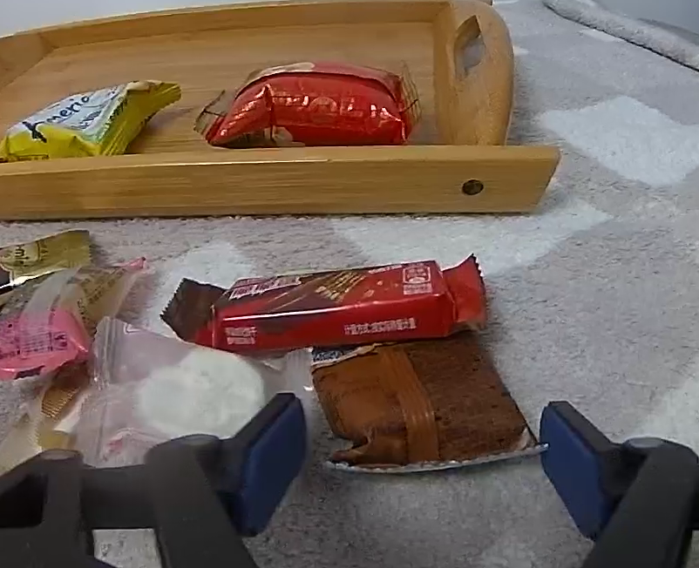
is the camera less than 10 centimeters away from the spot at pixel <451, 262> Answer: no
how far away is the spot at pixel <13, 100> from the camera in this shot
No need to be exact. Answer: 37 centimeters
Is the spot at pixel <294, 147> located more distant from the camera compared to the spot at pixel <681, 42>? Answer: no
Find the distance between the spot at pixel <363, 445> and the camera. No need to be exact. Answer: 16 centimeters
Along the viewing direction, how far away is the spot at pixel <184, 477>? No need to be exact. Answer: 9 centimeters
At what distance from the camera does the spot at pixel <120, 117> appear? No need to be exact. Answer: 28 centimeters
